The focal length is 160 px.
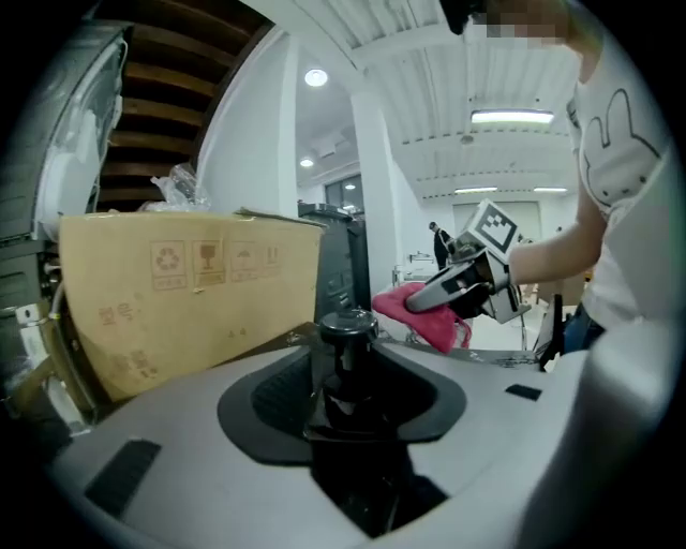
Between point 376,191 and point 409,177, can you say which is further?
point 409,177

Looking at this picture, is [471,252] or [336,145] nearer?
[471,252]

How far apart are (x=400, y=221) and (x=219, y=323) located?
137.2cm

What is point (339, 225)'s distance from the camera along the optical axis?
3.651ft

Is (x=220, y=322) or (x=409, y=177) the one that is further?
(x=409, y=177)

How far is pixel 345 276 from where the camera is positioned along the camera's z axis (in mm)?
1157

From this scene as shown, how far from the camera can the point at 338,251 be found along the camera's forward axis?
1.089 metres

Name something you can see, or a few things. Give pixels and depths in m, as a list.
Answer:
- black pump soap dispenser [345, 371]: 0.088 m

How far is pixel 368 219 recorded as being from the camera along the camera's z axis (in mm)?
1299

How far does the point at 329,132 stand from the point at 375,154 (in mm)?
2842

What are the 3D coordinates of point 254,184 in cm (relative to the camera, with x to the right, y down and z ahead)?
(-41.3, -40.6, 67.8)

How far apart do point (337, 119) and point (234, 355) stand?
155.35 inches

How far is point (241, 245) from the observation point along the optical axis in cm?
25.3

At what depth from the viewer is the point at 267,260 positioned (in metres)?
0.302

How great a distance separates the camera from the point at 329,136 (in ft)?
10.332

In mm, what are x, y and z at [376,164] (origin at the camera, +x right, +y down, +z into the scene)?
(302, -861, 1184)

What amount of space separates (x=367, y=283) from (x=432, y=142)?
282.5cm

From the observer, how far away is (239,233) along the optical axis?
24.6cm
